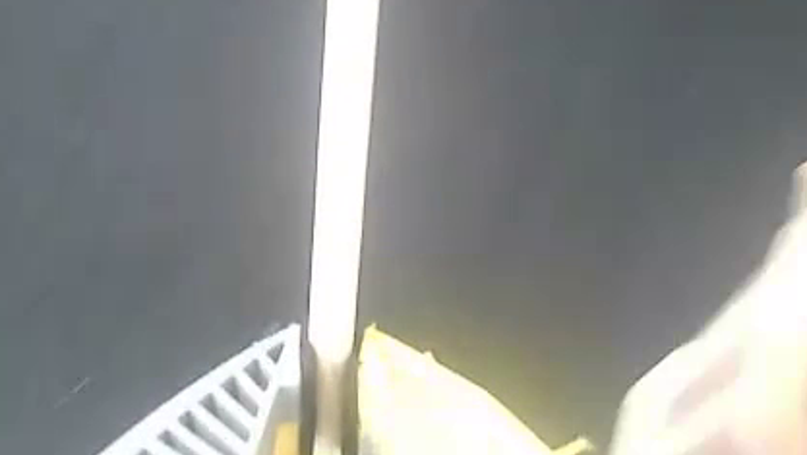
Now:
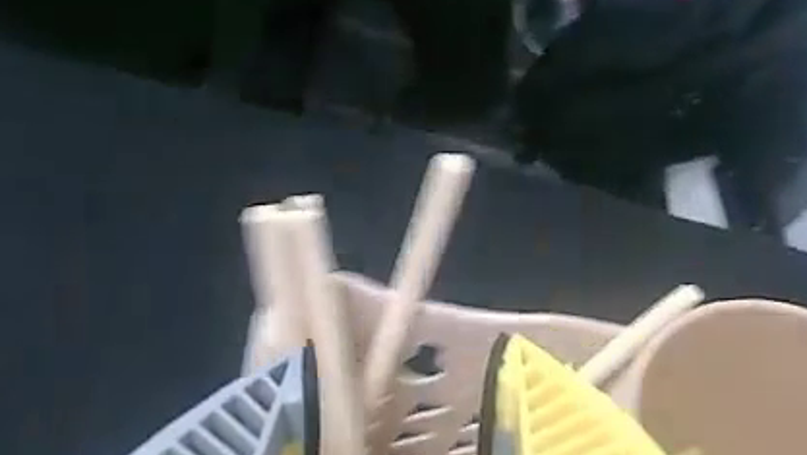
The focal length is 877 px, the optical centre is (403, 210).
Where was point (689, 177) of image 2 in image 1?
out of view
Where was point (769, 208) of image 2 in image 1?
out of view
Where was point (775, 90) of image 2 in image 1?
out of view
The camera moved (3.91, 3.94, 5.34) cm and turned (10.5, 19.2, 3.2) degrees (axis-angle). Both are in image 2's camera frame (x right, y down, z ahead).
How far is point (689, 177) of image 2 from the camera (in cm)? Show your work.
In image 1: out of view, so can't triangulate
Depth ≈ 95.5 cm
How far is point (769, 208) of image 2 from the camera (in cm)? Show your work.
In image 1: out of view, so can't triangulate
Depth ≈ 90.2 cm
